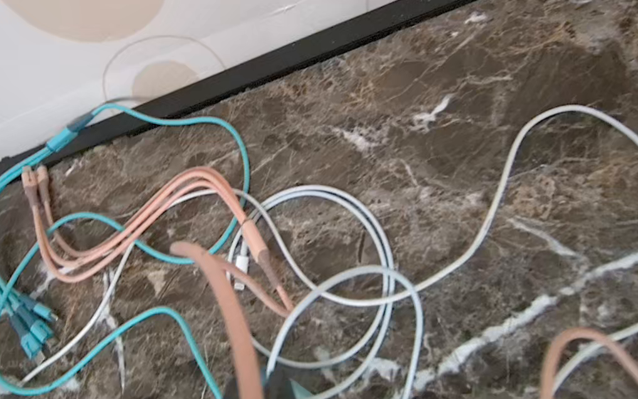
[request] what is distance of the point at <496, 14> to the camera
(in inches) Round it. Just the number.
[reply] 11
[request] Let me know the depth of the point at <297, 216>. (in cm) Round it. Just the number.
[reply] 27
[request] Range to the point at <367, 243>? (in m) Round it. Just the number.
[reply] 0.26
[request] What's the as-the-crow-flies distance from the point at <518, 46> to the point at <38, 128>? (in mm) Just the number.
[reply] 370
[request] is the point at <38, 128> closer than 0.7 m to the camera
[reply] yes
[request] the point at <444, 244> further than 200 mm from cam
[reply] yes
